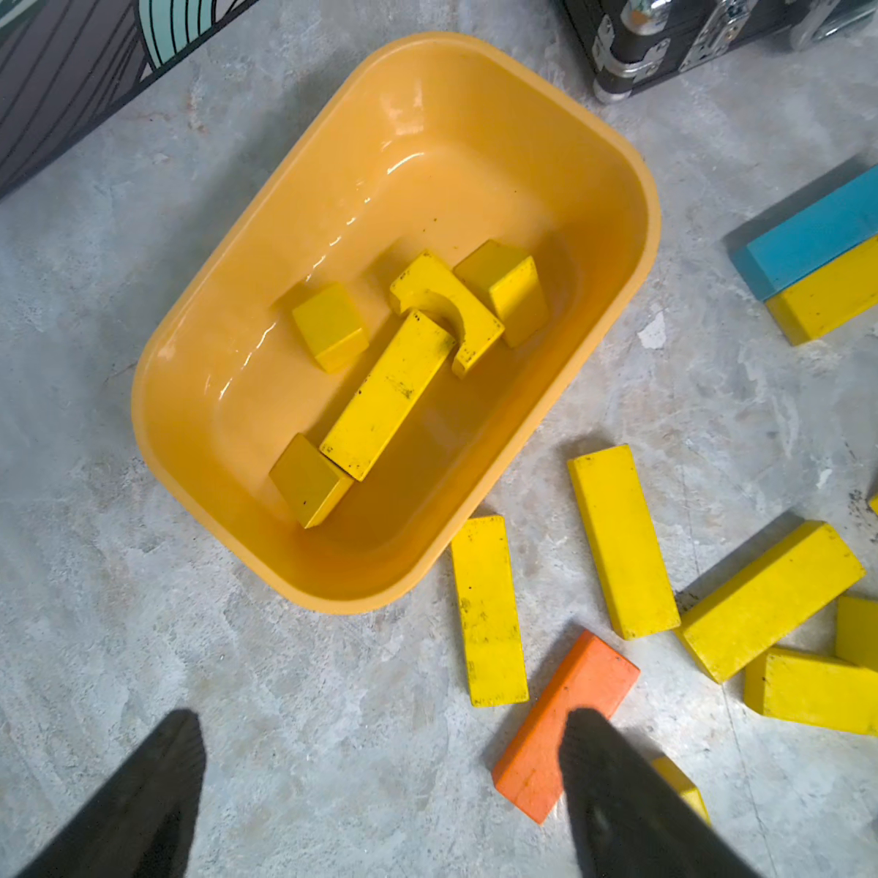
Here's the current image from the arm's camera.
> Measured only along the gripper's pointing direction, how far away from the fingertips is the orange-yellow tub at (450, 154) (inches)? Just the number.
10.6
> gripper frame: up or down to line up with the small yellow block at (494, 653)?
down
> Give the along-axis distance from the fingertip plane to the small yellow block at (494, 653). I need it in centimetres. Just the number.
11.9
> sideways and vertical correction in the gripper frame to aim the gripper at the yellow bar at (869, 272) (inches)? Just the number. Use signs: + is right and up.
[10.0, 1.9]
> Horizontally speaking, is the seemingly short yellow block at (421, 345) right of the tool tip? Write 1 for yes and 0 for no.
1
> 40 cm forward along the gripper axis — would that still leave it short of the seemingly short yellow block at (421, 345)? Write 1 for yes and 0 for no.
0
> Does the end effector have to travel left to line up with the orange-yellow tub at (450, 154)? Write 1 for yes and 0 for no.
0
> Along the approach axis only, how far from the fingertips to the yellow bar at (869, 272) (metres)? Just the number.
0.203
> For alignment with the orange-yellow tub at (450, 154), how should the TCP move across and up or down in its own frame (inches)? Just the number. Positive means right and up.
[1.6, 4.0]
